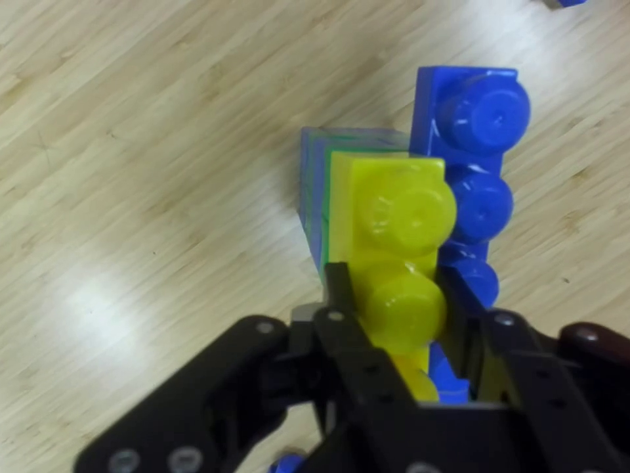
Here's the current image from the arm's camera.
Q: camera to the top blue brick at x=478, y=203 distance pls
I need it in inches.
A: ~6.9 inches
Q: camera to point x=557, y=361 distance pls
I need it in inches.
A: ~4.0 inches
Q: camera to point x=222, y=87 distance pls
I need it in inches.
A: ~12.0 inches
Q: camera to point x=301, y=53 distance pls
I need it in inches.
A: ~12.0 inches
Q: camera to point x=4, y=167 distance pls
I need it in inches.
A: ~12.0 inches
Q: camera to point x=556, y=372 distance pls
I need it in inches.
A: ~3.9 inches
